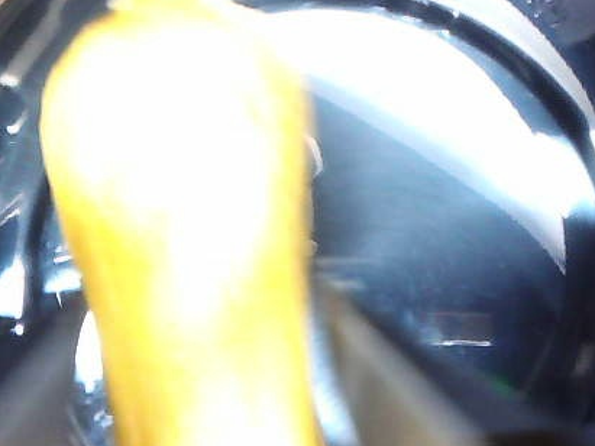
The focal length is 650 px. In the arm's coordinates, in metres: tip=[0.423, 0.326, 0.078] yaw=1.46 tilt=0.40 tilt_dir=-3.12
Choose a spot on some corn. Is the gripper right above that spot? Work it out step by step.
Corn: at (180, 232)
Going straight down, the gripper lands at: (217, 296)
Offset right in the picture: about -0.005 m
Offset up in the picture: about 0.016 m
Picture right, in the arm's axes = (cos(yaw), sin(yaw)) = (cos(1.46), sin(1.46)) = (0.111, 0.994)
Picture up, in the arm's axes = (-sin(yaw), cos(yaw)) = (-0.994, 0.111)
Move = offset right * picture right + offset up * picture up = -0.005 * (0.111, 0.994) + 0.016 * (-0.994, 0.111) = (-0.016, -0.003) m
Target = tip + move = (0.423, 0.326) + (-0.016, -0.003) = (0.407, 0.323) m
Length of the move = sqrt((-0.016)^2 + (-0.003)^2) = 0.016 m
Lined up (within 0.02 m)? 0.016 < 0.02, so yes
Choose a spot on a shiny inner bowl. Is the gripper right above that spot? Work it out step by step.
Shiny inner bowl: at (468, 188)
Going straight down, the gripper lands at: (217, 296)
Offset right in the picture: about 0.059 m
Offset up in the picture: about 0.024 m
Picture right, in the arm's axes = (cos(yaw), sin(yaw)) = (cos(1.46), sin(1.46)) = (0.111, 0.994)
Picture up, in the arm's axes = (-sin(yaw), cos(yaw)) = (-0.994, 0.111)
Move = offset right * picture right + offset up * picture up = 0.059 * (0.111, 0.994) + 0.024 * (-0.994, 0.111) = (-0.017, 0.061) m
Target = tip + move = (0.423, 0.326) + (-0.017, 0.061) = (0.406, 0.387) m
Length of the move = sqrt((-0.017)^2 + 0.061^2) = 0.063 m
Lined up (within 0.02 m)? 0.063 >= 0.02, so no
